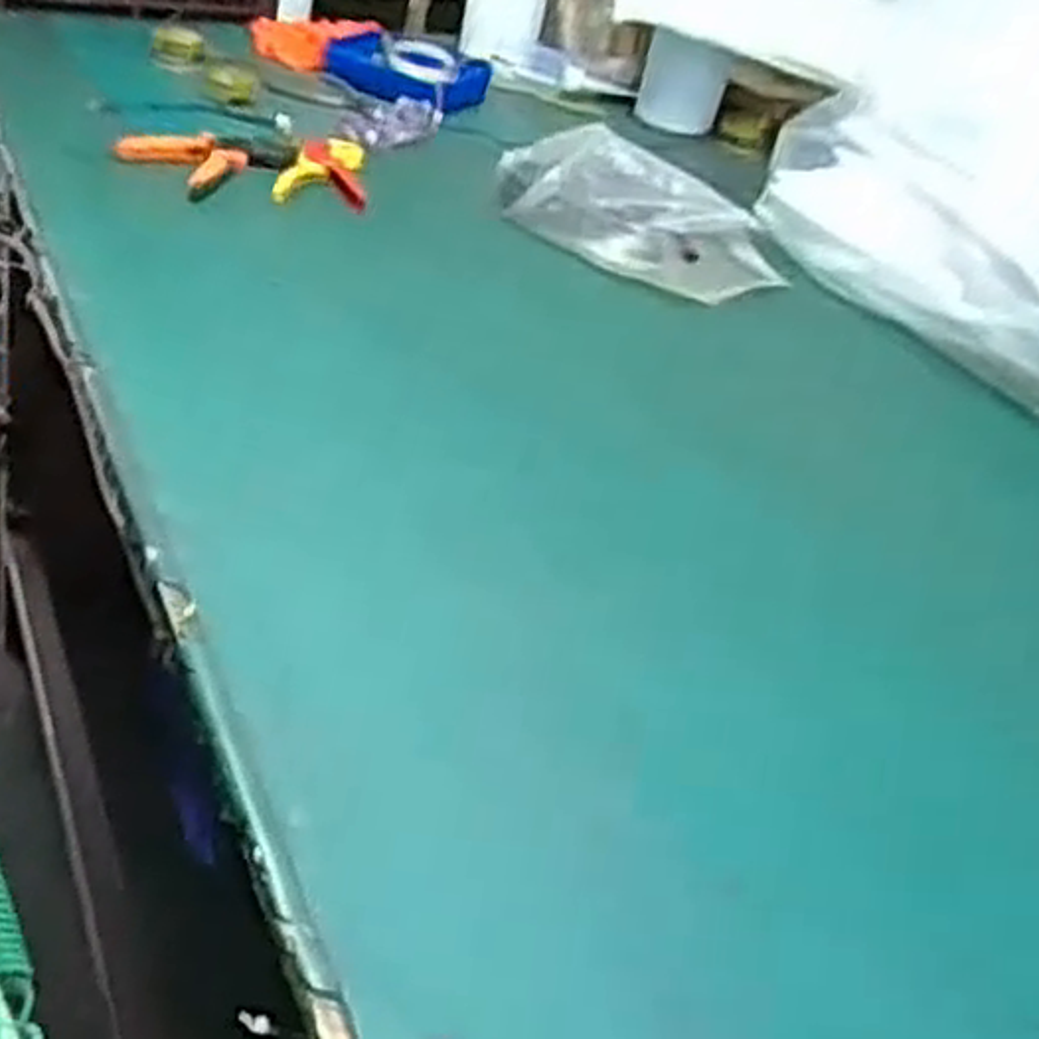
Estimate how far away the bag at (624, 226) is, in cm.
138.6
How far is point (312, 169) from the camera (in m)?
1.449
